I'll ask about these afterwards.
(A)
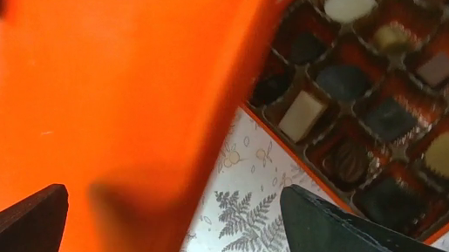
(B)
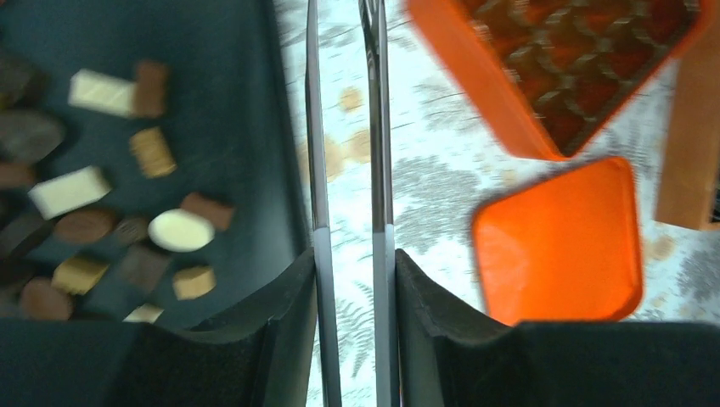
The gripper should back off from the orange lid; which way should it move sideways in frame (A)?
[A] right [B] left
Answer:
[A]
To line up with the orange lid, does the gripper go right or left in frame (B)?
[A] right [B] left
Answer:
[A]
